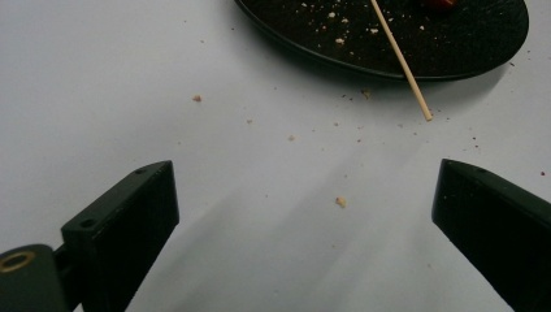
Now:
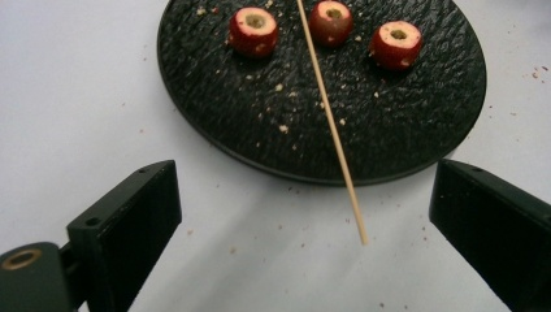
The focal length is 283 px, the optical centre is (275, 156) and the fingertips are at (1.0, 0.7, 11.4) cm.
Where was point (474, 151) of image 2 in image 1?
[517, 83]
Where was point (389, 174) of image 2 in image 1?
[444, 75]
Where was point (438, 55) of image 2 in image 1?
[478, 1]
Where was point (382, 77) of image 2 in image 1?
[426, 15]
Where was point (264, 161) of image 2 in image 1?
[327, 55]
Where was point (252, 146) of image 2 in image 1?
[314, 45]
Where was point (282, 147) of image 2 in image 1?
[341, 51]
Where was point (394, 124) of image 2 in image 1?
[442, 47]
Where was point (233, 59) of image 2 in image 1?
out of view
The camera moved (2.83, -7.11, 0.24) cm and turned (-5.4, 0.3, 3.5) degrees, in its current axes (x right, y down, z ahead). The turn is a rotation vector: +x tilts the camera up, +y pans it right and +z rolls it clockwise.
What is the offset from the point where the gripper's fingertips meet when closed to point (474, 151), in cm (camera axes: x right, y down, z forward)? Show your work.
Match in image 1: (517, 83)
Lens distortion: small
Without the rotation = (517, 83) rotated by (5.4, -0.3, -3.5) degrees = (516, 39)
Disparity in y = 39 − 151 = -112 px
Pixels from centre = 39 − 156 = -117 px
Depth = (focal length × move down − pixels from centre × move ahead) / disparity = (283 × (-7.11) − (-117) × 0.24) / (-112) = (-2012.13 − (-28.08)) / (-112) = -1984.05 / (-112) = 17.7 cm
Right of the camera ≈ 12.6 cm
Down from the camera ≈ -0.3 cm
Offset = (right, down, depth) − fingertips = (12.6, -0.3, 17.7) − (1.0, 0.7, 11.4) = (11.6, -1.0, 6.3) cm
Is that point where the fingertips would close? no
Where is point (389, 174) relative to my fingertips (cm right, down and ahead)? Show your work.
Match in image 1: (444, 75)
Lens distortion: small
Without the rotation = (444, 75) rotated by (5.4, -0.3, -3.5) degrees = (441, 35)
Disparity in y = 35 − 174 = -139 px
Pixels from centre = 35 − 156 = -121 px
Depth = (focal length × move down − pixels from centre × move ahead) / disparity = (283 × (-7.11) − (-121) × 0.24) / (-139) = (-2012.13 − (-29.04)) / (-139) = -1983.09 / (-139) = 14.3 cm
Right of the camera = (x − centre x) × depth / focal length = (389 − 275) × 14.3 / 283 = 5.8 cm
Down from the camera = (y − centre y) × depth / focal length = (174 − 156) × 14.3 / 283 = 0.9 cm
Offset = (right, down, depth) − fingertips = (5.8, 0.9, 14.3) − (1.0, 0.7, 11.4) = (4.8, 0.2, 2.9) cm
Is that point where the fingertips would close? no
